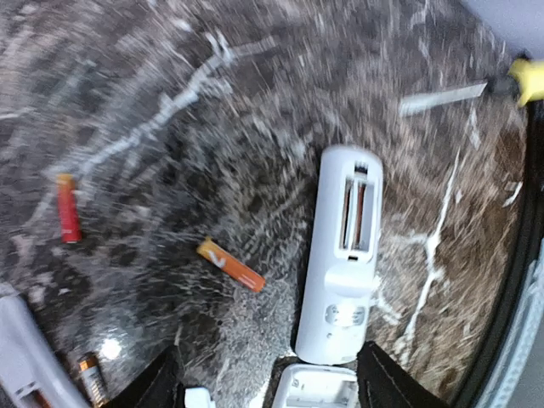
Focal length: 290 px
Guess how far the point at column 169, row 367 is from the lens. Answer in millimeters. about 79 millimeters
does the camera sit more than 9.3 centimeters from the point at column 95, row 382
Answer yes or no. yes
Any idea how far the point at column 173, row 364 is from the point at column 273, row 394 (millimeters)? about 114 millimeters
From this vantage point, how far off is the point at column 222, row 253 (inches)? about 6.5 inches
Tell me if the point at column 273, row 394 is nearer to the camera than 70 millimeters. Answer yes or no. no
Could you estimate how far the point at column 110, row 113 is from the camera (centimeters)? about 17.1 centimeters
